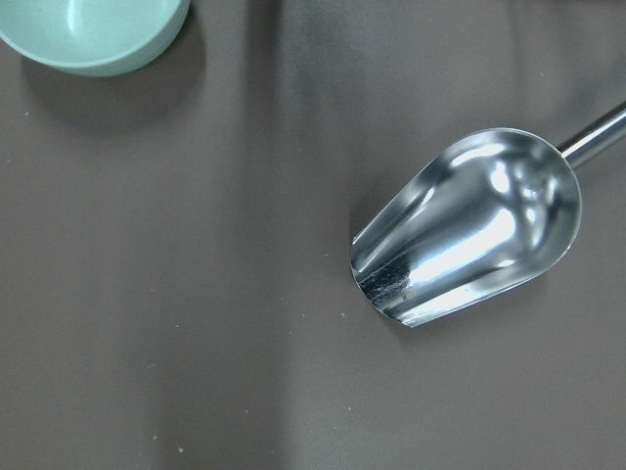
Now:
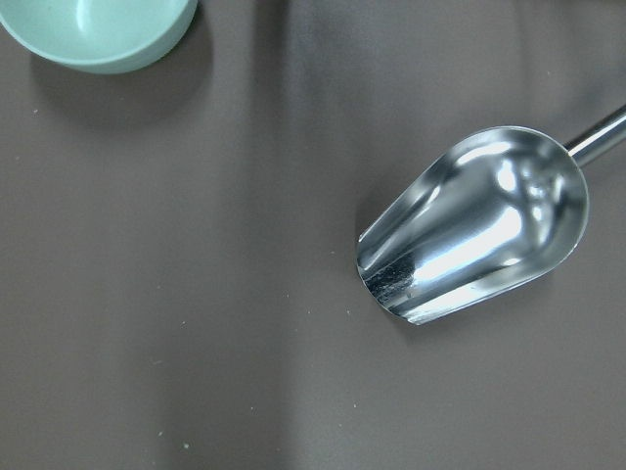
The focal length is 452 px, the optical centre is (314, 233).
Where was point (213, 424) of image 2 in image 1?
[208, 428]
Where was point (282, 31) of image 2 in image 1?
[275, 33]
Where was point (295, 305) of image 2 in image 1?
[290, 308]
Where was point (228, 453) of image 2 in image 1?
[222, 457]
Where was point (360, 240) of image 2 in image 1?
[354, 242]
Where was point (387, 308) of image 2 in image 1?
[382, 311]
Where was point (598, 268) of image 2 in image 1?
[591, 269]
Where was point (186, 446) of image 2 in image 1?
[180, 450]
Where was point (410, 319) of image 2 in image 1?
[404, 322]
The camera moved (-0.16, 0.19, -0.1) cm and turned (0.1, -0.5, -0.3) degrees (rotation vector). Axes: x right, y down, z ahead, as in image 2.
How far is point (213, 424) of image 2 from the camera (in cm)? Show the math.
Same point in image 1: (208, 428)
Lens distortion: small
With the camera's turn undone = (208, 428) rotated by (-0.1, 0.5, 0.3) degrees = (211, 428)
Parallax in y = 428 − 424 = 4 px, too small to triangulate
Depth by eye ≈ 30.9 cm
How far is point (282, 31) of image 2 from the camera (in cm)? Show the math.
Same point in image 1: (275, 33)
Lens distortion: small
With the camera's turn undone = (275, 33) rotated by (-0.1, 0.5, 0.3) degrees = (280, 34)
Parallax in y = 34 − 31 = 3 px, too small to triangulate
Depth by eye ≈ 33.0 cm
